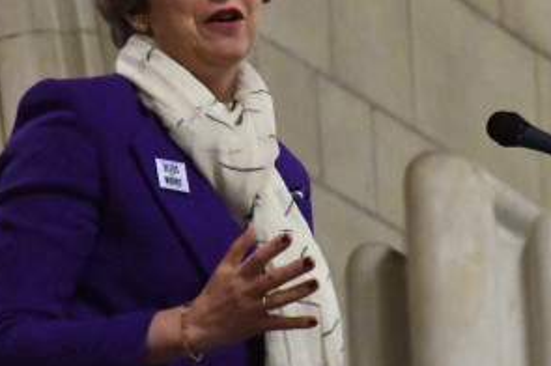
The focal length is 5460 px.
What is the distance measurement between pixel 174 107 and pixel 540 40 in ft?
21.1

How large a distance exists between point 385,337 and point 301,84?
15.3 feet

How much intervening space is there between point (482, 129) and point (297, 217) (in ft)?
18.1

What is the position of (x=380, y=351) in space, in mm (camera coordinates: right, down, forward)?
(122, 198, 6395)

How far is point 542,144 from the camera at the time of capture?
25.6ft

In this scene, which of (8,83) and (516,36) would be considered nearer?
(8,83)

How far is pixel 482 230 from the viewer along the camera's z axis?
634cm

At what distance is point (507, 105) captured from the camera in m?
12.4

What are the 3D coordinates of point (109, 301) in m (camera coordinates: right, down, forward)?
(-0.19, 0.14, 6.30)

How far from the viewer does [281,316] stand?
6.03 meters

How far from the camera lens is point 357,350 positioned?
6.42 m

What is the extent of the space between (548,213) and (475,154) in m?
5.62

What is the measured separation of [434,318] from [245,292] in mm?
416

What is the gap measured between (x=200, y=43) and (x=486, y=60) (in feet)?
19.1

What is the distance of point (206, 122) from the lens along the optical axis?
21.0 ft

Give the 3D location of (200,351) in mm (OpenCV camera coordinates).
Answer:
(-82, 186, 6003)

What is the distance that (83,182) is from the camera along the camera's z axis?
6275mm

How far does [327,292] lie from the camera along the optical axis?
6.61m

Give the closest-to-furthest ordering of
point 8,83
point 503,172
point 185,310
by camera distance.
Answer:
point 185,310 → point 8,83 → point 503,172

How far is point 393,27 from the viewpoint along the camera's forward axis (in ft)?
38.7

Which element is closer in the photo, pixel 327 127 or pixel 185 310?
pixel 185 310

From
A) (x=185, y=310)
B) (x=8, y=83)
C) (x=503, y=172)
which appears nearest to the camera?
(x=185, y=310)
